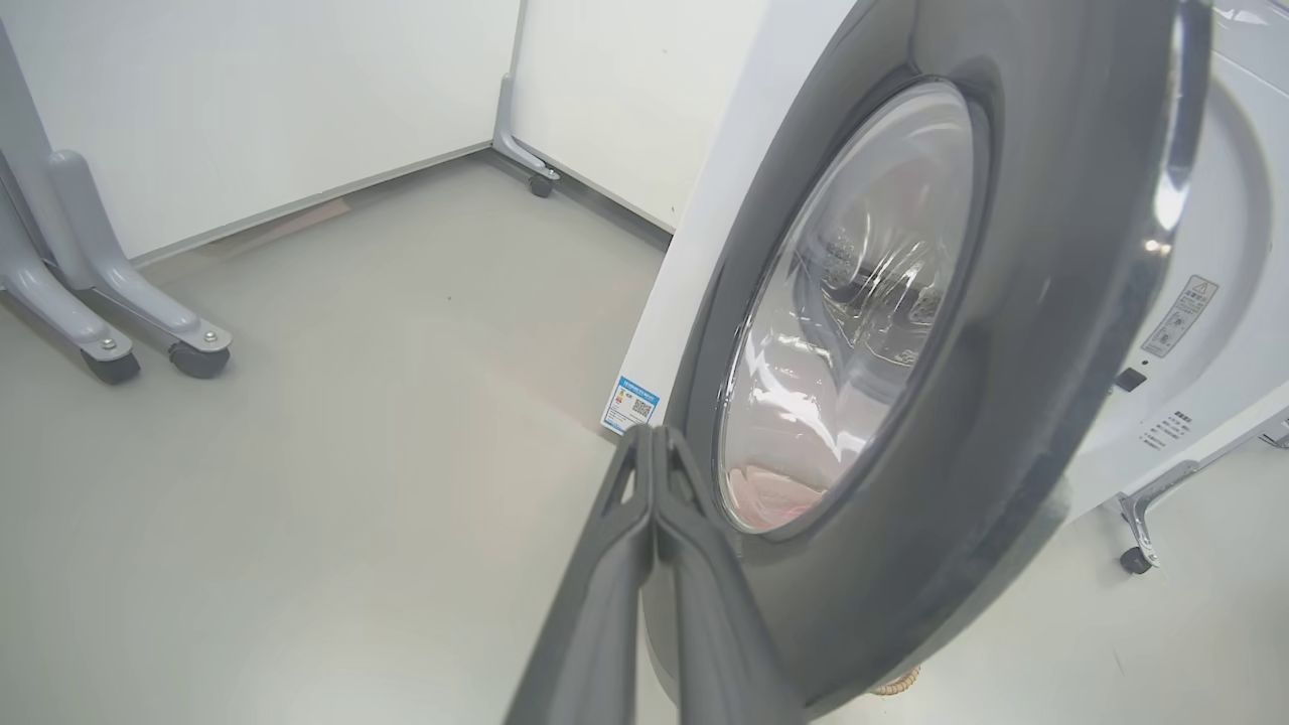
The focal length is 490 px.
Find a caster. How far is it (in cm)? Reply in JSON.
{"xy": [198, 364], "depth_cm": 59.8}
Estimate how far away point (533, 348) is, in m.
0.846
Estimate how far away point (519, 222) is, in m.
1.093
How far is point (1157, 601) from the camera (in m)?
1.028
